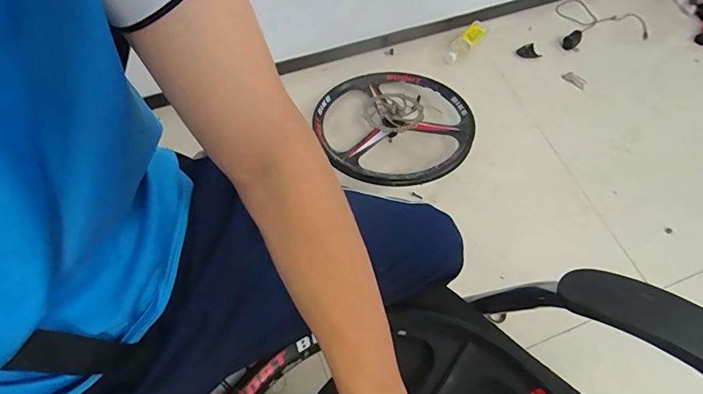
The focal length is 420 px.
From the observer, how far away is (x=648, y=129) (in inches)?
48.89

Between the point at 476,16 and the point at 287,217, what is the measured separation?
1.350 meters

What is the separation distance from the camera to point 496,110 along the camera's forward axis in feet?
4.392

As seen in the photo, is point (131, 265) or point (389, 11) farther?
point (389, 11)

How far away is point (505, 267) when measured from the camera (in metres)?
1.021

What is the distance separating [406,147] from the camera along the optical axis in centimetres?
127.4

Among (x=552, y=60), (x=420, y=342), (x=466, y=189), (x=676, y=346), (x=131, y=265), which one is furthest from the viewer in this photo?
(x=552, y=60)

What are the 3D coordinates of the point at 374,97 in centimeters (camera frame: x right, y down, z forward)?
(6.2, -27.9, 119.5)

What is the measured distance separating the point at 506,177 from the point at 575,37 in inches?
22.32

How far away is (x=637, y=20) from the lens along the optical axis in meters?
1.481

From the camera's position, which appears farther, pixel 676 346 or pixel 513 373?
pixel 513 373

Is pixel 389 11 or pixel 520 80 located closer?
pixel 389 11

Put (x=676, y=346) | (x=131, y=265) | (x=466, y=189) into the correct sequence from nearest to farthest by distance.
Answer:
(x=676, y=346) → (x=131, y=265) → (x=466, y=189)

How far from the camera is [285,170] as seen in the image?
26.9 cm

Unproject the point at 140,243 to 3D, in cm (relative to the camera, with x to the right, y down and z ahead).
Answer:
(-21.2, 4.7, 41.0)

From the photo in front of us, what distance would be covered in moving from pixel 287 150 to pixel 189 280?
0.271 metres

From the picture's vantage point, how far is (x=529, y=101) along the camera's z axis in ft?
4.363

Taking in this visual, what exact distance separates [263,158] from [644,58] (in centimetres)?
160.1

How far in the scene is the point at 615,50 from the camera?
4.722 ft

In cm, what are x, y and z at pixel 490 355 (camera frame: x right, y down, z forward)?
(14.5, 16.8, 44.9)

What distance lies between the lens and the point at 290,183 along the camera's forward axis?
272 millimetres

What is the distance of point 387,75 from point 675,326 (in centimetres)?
102.3

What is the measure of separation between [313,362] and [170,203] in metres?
0.585
